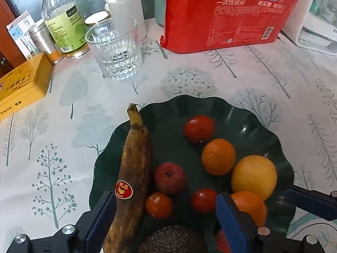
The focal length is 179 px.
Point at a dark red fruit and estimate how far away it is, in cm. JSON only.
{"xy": [169, 178], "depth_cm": 17.9}
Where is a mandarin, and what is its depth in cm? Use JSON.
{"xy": [219, 156], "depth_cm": 17.6}
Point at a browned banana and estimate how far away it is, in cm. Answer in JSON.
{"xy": [133, 182], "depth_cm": 17.6}
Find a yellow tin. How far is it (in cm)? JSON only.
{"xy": [20, 89], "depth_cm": 24.0}
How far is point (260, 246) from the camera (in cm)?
6.5
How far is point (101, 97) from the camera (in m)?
0.27
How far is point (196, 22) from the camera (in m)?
0.22
